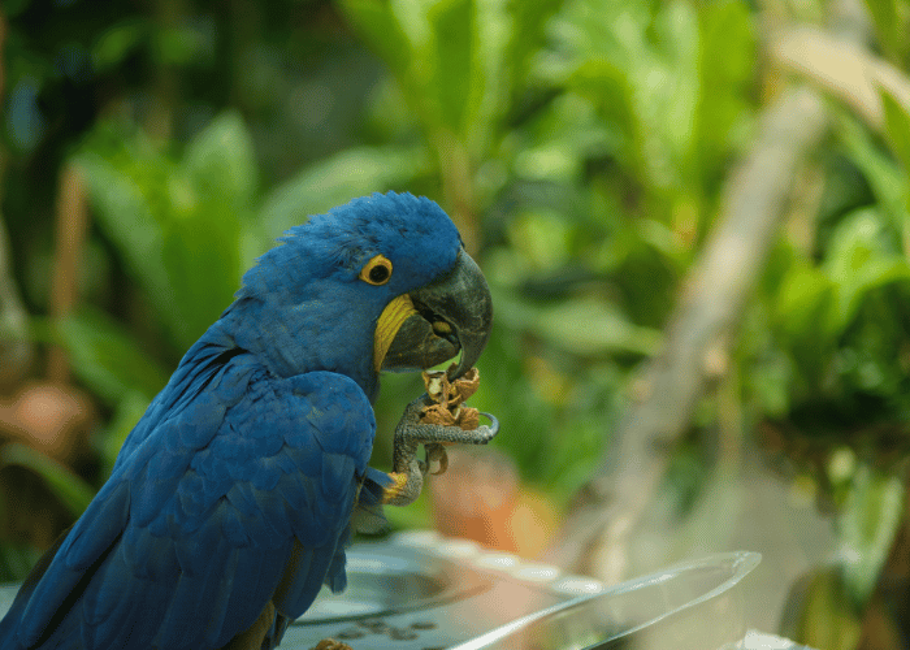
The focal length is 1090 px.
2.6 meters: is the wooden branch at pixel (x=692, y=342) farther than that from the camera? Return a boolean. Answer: false
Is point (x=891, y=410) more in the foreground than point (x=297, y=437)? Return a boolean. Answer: false
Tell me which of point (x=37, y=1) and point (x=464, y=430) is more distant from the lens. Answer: point (x=37, y=1)
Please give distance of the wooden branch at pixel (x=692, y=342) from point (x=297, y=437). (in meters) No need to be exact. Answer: 0.59 meters
